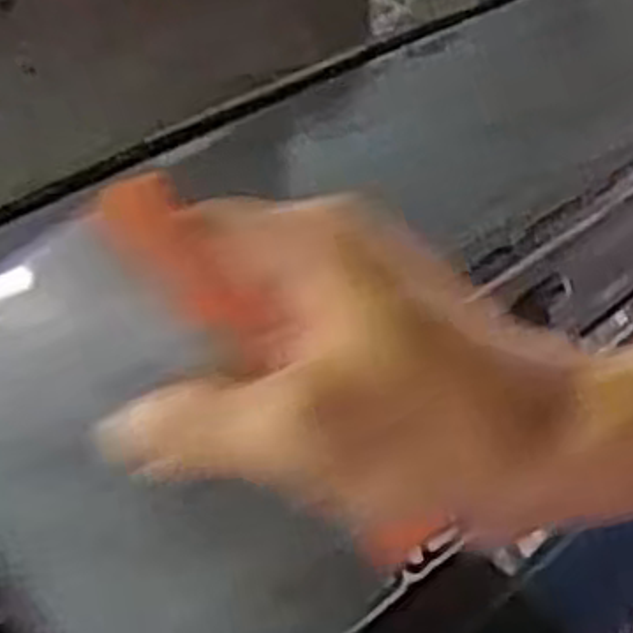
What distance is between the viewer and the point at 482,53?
0.527 m

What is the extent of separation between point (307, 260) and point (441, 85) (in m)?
0.237

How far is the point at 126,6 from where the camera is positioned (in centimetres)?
51.1

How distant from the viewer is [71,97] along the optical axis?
0.453 metres

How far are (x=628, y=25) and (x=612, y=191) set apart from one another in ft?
0.443

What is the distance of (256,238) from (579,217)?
19.7cm

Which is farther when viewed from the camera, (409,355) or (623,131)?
(623,131)

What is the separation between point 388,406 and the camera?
0.265 m

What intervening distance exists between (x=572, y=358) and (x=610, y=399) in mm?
15

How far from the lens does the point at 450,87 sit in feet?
1.646

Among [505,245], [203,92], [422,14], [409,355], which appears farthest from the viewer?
[422,14]

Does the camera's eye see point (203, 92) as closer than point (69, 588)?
No

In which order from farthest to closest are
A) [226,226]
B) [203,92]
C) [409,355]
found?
1. [203,92]
2. [226,226]
3. [409,355]

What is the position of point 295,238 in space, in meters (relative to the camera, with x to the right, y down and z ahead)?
(-0.005, -0.019, 0.291)

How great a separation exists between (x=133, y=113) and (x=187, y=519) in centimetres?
19.9

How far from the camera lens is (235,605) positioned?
29.8cm

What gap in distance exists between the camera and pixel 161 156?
442mm

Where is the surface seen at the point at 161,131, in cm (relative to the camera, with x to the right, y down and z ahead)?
(-5.7, -6.8, 44.7)

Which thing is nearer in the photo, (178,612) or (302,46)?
(178,612)

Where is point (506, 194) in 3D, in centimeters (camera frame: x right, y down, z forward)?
(7.3, -4.7, 45.1)

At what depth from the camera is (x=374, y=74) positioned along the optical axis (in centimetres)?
50.1

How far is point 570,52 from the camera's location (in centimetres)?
54.0

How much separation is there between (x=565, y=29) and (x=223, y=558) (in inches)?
13.78
